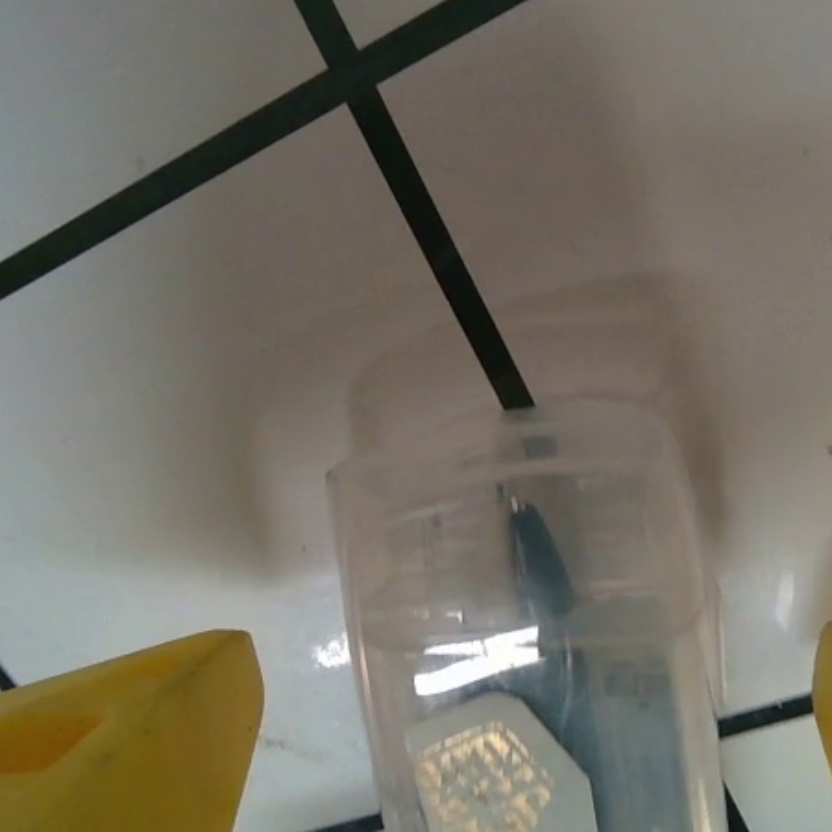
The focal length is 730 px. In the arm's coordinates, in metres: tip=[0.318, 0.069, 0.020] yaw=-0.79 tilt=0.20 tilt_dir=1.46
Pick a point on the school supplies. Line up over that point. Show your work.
School supplies: at (518, 574)
Where the gripper would land: (533, 665)
Offset right in the picture ≈ -0.002 m
Offset up in the picture ≈ 0.012 m
Picture right, in the arm's axes = (cos(yaw), sin(yaw)) = (cos(-0.79), sin(-0.79)) = (0.704, -0.710)
Picture up, in the arm's axes = (-sin(yaw), cos(yaw)) = (0.710, 0.704)
Move = offset right * picture right + offset up * picture up = -0.002 * (0.704, -0.710) + 0.012 * (0.710, 0.704) = (0.007, 0.010) m
New position = tip + move = (0.318, 0.069) + (0.007, 0.010) = (0.325, 0.079) m
Length of the move = sqrt(0.007^2 + 0.010^2) = 0.012 m
Lined up before the move (within 0.02 m)? 0.012 < 0.02, so yes
